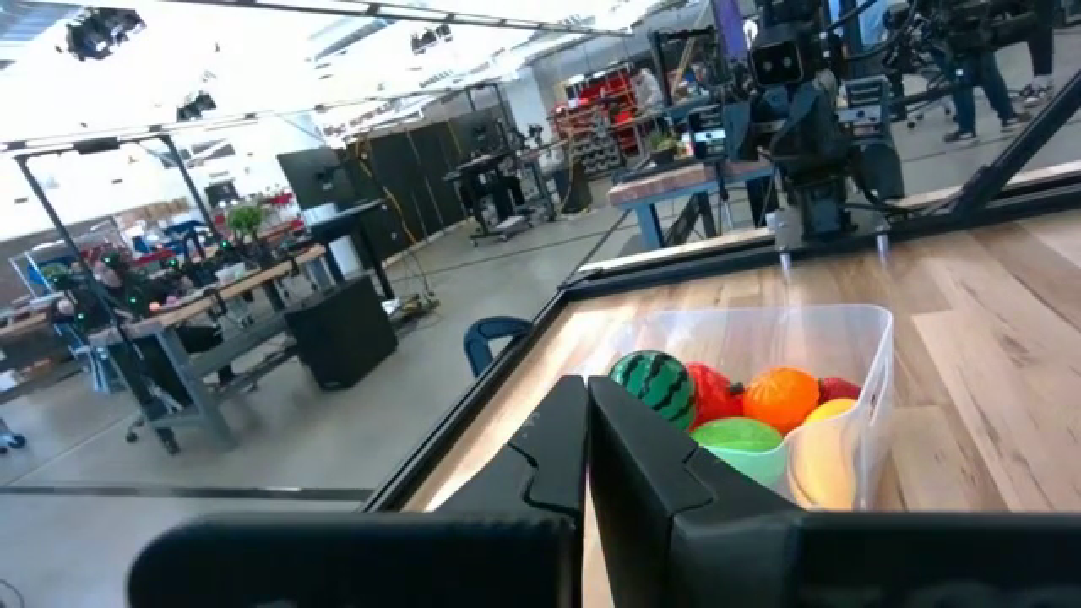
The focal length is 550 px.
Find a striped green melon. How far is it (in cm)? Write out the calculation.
Position in the image: (647, 372)
Edge pixels: (627, 356), (693, 406)
Apparent span = sqrt((693 - 627)^2 + (406 - 356)^2) = 83 px
Physical span ≈ 5.2 cm
Distance = focal length * physical span / apparent span = 550 * 5.2 / 83 = 34.5 cm
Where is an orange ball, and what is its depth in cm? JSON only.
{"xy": [782, 389], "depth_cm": 35.2}
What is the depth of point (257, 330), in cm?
321.7
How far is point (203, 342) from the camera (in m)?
3.122
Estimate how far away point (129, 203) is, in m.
3.766
